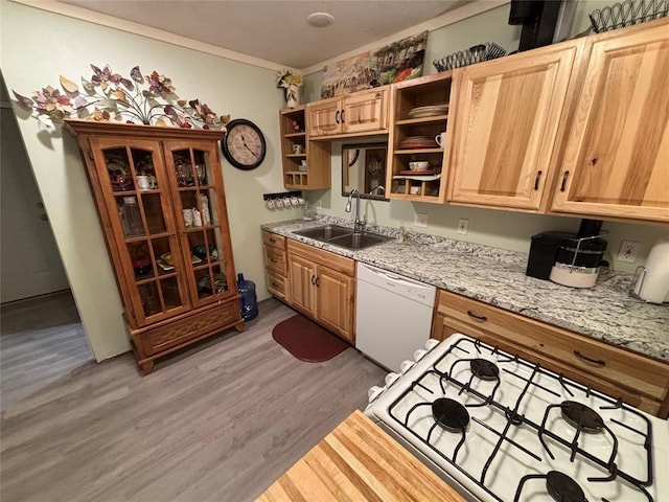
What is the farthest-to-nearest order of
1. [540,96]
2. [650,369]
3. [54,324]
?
1. [54,324]
2. [540,96]
3. [650,369]

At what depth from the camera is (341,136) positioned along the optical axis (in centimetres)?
227

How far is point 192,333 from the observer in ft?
7.52

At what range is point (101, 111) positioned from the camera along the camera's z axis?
1896mm

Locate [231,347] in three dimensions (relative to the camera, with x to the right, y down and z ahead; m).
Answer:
(-0.92, 0.87, 2.40)

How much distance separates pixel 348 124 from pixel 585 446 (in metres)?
2.18

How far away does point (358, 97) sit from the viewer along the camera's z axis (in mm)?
2051

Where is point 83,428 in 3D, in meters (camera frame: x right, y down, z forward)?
(-1.58, 1.11, 1.68)

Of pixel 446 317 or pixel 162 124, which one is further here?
pixel 162 124

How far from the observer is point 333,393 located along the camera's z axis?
75.7 inches

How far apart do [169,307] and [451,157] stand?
7.77 ft

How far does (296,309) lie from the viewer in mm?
2877

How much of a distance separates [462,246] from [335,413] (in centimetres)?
148

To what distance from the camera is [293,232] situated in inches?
102

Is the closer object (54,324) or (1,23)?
(1,23)

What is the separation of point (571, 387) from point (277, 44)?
2.86 m

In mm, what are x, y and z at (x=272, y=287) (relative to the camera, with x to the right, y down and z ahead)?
(-721, 418, 3111)

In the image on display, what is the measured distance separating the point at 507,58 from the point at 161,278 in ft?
8.65

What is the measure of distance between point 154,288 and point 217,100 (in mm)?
1723

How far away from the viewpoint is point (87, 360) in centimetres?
225

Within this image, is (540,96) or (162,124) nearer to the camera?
(540,96)

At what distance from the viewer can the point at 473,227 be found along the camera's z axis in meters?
1.96

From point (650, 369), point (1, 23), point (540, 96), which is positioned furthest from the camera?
point (1, 23)
